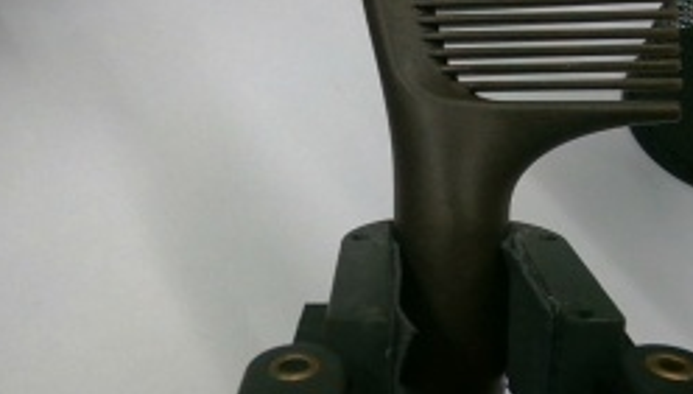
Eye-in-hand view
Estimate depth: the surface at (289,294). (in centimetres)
21.3 cm from the camera.

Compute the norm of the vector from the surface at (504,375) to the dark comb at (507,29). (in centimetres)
About 5.3 cm, straight-line.

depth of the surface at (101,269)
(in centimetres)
Around 22.4 cm.

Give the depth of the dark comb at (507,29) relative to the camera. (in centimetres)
Maybe 9.1 cm.

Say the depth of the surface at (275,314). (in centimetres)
I'd estimate 20.9 cm.

